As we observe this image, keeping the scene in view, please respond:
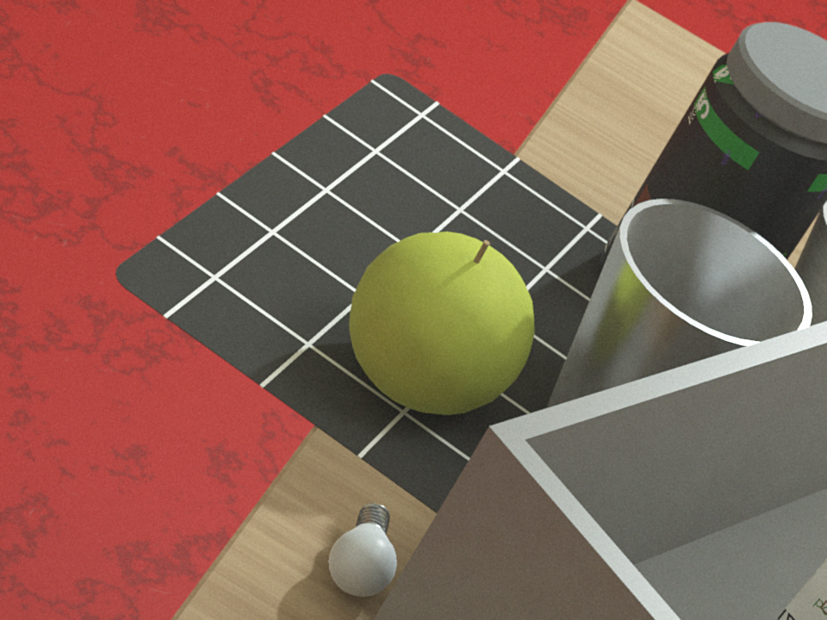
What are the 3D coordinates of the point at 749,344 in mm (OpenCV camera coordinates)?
(130, 13, 882)

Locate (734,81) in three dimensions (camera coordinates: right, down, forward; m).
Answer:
(0.136, -0.097, 0.968)

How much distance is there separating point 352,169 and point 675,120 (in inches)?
8.80

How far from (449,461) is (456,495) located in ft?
0.499

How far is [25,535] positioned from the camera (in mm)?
1777

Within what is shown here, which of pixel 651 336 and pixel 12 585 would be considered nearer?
pixel 651 336

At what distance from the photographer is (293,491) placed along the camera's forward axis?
86.3 centimetres

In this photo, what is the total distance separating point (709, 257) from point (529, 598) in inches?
9.93

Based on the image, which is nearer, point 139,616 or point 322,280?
point 322,280

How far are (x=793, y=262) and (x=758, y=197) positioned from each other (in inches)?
6.24

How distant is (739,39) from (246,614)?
1.122 feet

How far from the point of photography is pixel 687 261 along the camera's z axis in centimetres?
95.3

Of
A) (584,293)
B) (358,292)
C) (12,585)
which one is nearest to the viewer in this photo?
(358,292)

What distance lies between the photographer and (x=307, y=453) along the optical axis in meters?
0.882

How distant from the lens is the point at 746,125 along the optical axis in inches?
37.88

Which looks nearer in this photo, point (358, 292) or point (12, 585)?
point (358, 292)

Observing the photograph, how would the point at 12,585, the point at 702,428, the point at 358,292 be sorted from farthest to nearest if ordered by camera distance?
the point at 12,585
the point at 358,292
the point at 702,428

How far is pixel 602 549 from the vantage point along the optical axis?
720 mm

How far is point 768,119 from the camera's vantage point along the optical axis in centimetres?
96.0

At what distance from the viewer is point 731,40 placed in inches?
112.29

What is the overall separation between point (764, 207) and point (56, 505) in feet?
3.151

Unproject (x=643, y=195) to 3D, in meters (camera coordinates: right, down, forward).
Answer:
(0.102, -0.051, 1.019)

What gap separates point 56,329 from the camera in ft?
6.443
